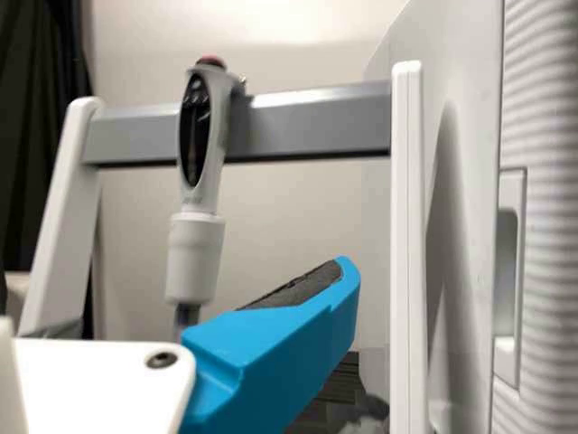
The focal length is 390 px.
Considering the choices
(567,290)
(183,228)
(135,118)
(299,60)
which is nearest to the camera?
(567,290)

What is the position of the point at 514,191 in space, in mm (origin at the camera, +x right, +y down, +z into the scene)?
(112, -13, 197)

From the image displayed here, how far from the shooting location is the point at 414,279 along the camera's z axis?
0.748 ft

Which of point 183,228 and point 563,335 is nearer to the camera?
point 563,335

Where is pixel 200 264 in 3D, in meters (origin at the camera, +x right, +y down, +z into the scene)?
(-0.057, 0.030, 0.254)

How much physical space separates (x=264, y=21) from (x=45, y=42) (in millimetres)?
585

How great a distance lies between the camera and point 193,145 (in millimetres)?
264

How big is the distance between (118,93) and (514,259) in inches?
45.11

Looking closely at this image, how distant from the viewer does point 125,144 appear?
31.8cm

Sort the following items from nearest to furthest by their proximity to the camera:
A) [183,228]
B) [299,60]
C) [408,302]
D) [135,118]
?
[408,302] < [183,228] < [135,118] < [299,60]

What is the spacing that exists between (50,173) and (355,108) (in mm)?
1059

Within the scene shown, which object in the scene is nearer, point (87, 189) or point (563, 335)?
point (563, 335)

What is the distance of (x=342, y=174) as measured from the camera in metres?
0.95

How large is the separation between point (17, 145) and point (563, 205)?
1.16 metres

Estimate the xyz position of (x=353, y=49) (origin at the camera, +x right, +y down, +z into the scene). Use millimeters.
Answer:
(152, -396, 932)

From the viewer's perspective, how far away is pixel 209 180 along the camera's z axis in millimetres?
263

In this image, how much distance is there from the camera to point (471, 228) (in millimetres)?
239

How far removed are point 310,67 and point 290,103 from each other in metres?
0.74

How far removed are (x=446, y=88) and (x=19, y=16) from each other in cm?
114.0

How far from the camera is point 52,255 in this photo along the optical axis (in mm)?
306

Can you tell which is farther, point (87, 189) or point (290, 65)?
point (290, 65)

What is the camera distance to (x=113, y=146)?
0.32 metres

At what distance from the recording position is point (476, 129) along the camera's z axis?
23.3 cm
